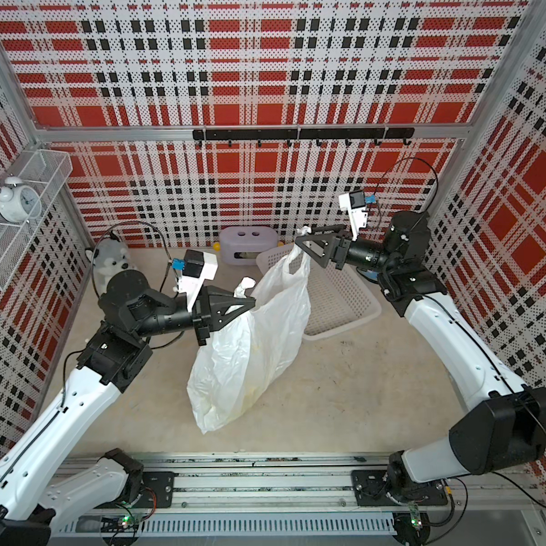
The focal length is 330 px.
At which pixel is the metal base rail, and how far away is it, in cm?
(250, 499), 74.3 cm
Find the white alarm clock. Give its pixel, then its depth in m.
(17, 202), 0.708 m
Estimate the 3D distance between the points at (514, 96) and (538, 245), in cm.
37.3
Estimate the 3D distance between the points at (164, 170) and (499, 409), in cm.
96.9
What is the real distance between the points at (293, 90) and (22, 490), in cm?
94.5
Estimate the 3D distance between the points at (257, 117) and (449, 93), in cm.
49.6
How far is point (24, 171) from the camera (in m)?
0.825
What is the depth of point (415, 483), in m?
0.636
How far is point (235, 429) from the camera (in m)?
0.839
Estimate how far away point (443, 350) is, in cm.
50.2
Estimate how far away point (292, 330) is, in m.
0.743
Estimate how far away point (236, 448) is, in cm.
80.8
